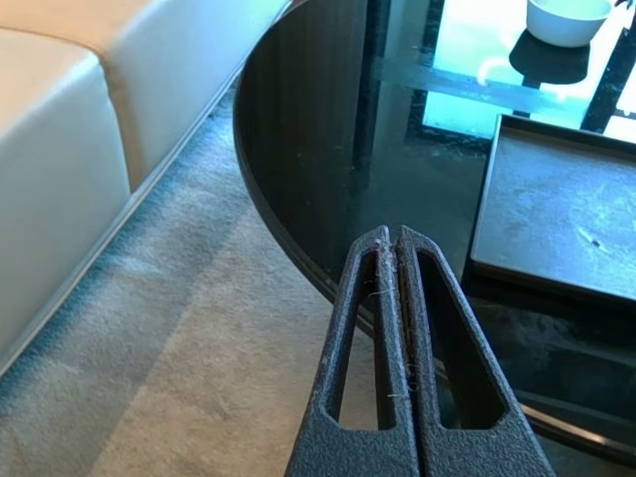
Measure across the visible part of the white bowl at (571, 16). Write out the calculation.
Physical size ≈ 10.4 cm
Edge pixels: (527, 6), (602, 23)
Apparent size = √((602 - 527)² + (23 - 6)²) = 77 px
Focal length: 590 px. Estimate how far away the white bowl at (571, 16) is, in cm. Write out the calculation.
Depth = focal length · physical size / apparent size = 590 · 10.4 / 77 = 79.7 cm
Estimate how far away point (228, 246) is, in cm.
114.9
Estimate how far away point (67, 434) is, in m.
0.855
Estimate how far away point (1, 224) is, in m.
0.683
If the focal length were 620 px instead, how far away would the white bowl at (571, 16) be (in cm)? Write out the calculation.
Depth = focal length · physical size / apparent size = 620 · 10.4 / 77 = 83.7 cm
